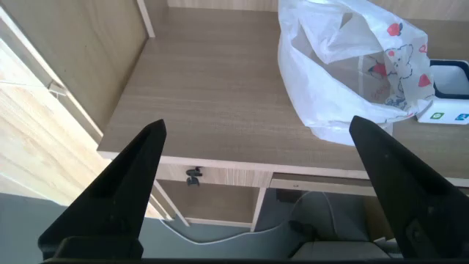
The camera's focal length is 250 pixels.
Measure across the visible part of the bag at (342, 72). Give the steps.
Real span: about 25.5 cm
Edges: (281, 72), (429, 72)
Span in the image = 429 - 281 = 148 px
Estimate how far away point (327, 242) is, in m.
0.985
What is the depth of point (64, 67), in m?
0.373
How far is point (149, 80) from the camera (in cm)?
51.7
